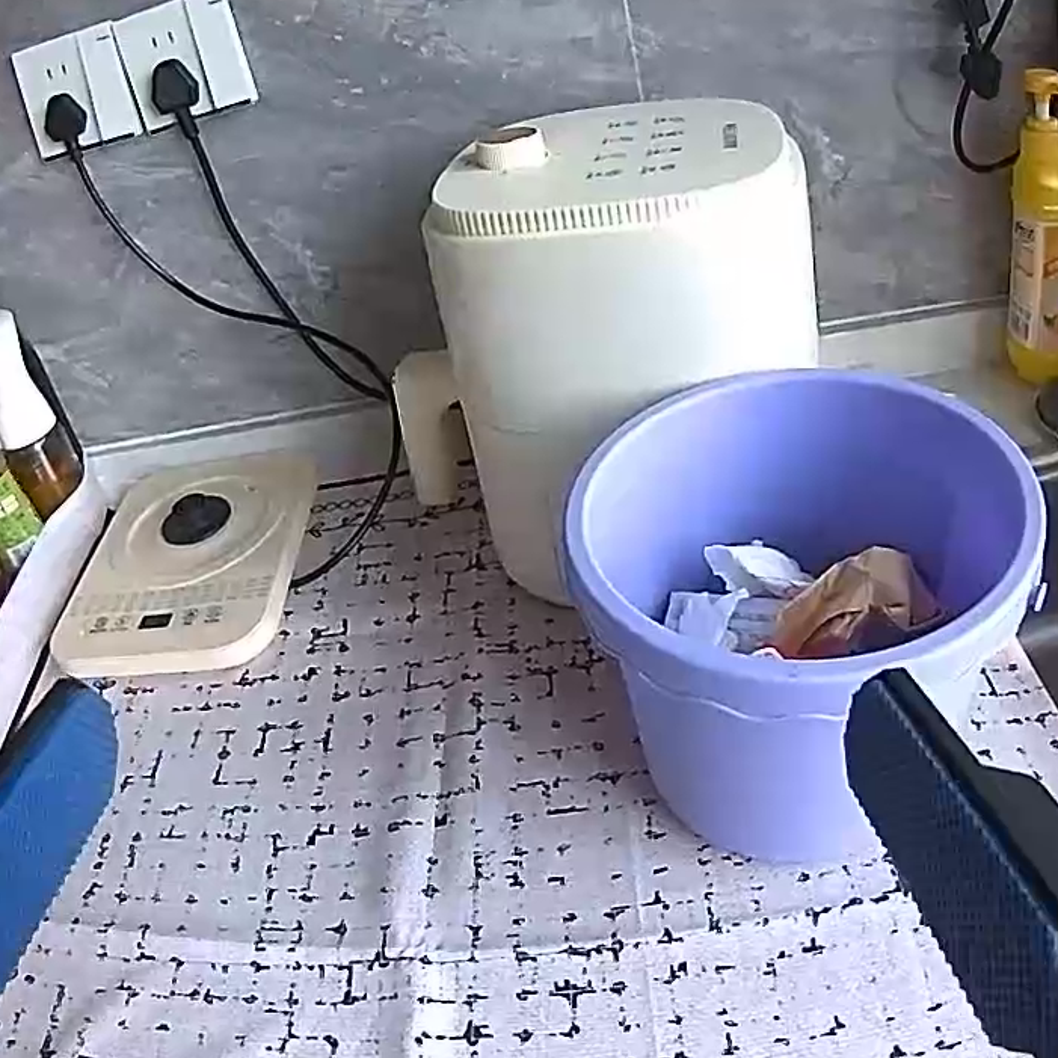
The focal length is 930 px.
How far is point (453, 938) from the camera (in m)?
0.382
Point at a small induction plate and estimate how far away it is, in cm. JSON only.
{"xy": [189, 559], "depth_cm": 63.6}
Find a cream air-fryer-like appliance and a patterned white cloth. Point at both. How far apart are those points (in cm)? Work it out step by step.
Cream air-fryer-like appliance: at (630, 317), depth ≈ 43.1 cm
Patterned white cloth: at (479, 921), depth ≈ 38.8 cm
Difference in the image plane ≈ 29.1 cm
Depth difference = 43.1 − 38.8 = 4.3 cm
Distance = √(difference in the image plane² + depth difference²) = √(29.1² + 4.3²) = 29.4 cm
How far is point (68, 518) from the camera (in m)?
0.699
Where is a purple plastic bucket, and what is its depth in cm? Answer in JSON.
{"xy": [796, 589], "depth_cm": 39.2}
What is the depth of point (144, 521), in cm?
69.1
